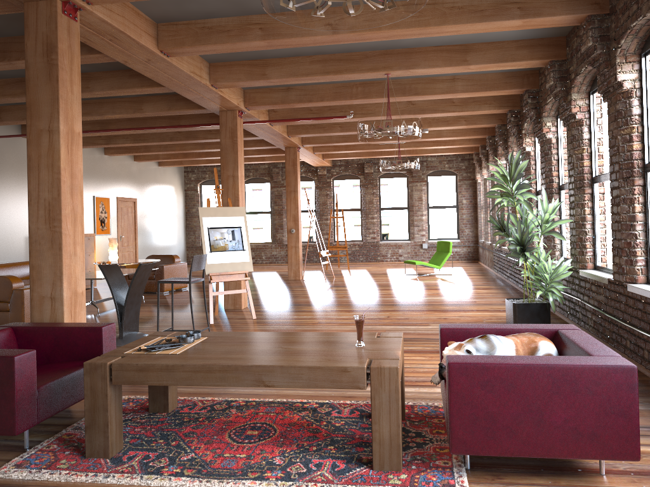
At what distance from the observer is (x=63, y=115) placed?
4.37 meters

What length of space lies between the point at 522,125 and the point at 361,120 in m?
3.78

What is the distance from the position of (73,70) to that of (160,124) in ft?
19.8

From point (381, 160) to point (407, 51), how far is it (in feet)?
14.6

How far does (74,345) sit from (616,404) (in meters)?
3.46

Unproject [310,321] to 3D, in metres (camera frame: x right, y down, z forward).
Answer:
(-0.19, 1.38, 7.46)

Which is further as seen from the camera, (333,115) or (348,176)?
(348,176)

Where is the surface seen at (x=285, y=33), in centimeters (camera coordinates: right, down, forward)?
(-39, -181, 555)

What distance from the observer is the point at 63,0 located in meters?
4.37

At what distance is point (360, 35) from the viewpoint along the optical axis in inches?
216

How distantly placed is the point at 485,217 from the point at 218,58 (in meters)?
10.1

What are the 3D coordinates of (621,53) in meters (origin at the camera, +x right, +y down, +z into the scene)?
(2.60, -1.44, 4.92)

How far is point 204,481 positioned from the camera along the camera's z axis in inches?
110

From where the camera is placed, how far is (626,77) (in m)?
4.93

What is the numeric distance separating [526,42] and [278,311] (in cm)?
493

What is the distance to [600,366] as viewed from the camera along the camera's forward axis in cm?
262

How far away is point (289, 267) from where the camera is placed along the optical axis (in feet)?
42.8

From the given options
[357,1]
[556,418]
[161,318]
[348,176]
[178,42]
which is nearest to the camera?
[556,418]

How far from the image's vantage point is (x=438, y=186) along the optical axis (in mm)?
17436

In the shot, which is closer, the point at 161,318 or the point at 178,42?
the point at 178,42

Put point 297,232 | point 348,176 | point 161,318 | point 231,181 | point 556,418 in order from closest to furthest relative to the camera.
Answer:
1. point 556,418
2. point 161,318
3. point 231,181
4. point 297,232
5. point 348,176

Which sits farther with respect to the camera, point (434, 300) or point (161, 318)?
point (434, 300)

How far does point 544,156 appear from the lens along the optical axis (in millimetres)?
7956
